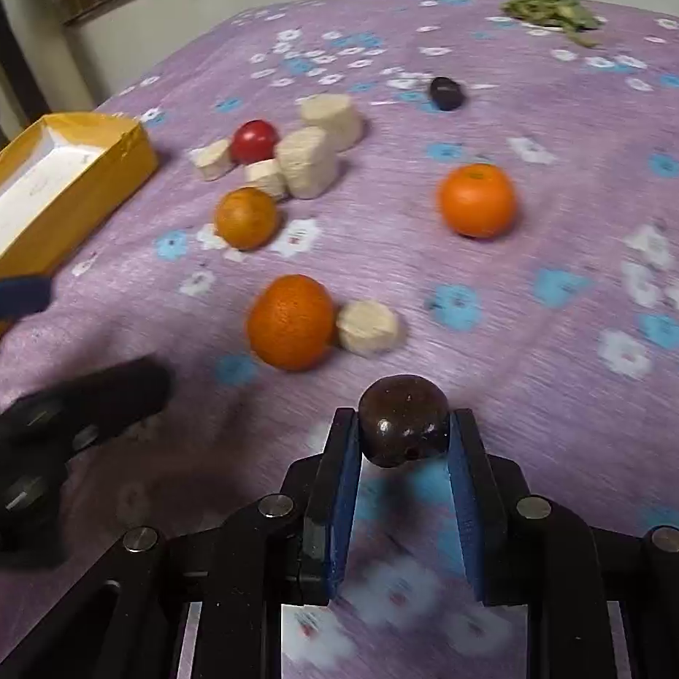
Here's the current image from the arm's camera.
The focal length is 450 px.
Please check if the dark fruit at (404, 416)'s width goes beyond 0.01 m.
yes
